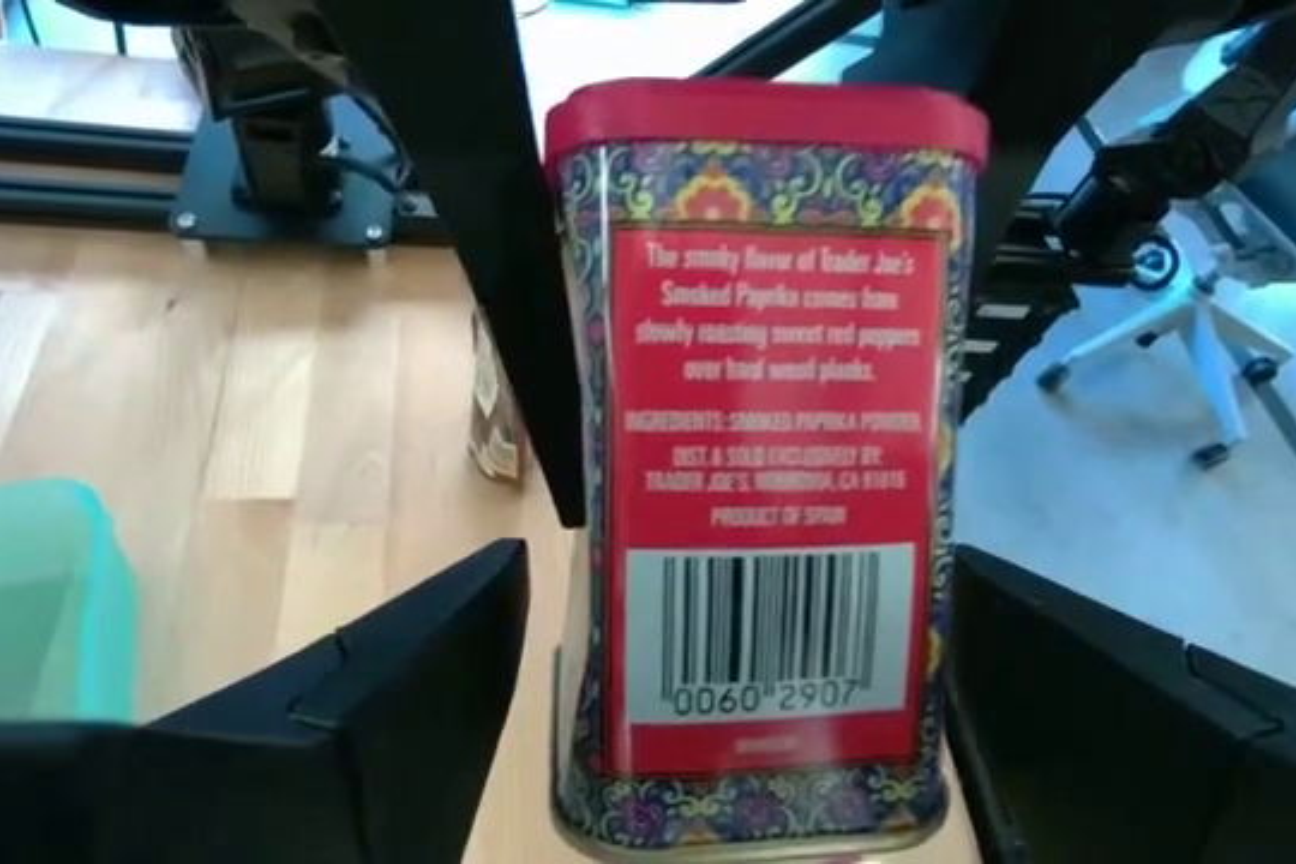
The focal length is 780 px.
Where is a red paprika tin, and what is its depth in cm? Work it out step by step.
Pixel: (764, 200)
Opposite edges: (586, 470), (951, 470)
Apparent size = 951 − 586 = 365 px
Actual size ≈ 3.9 cm
Distance = focal length × actual size / apparent size = 780 × 3.9 / 365 = 8.3 cm
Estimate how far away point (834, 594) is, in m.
0.081
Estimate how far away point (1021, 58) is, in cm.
9.1
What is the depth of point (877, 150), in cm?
7.7
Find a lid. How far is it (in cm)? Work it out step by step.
Pixel: (637, 109)
Opposite edges: (545, 127), (984, 122)
Apparent size = √((984 − 545)² + (127 − 122)²) = 439 px
Actual size ≈ 4.5 cm
Distance = focal length × actual size / apparent size = 780 × 4.5 / 439 = 8.0 cm
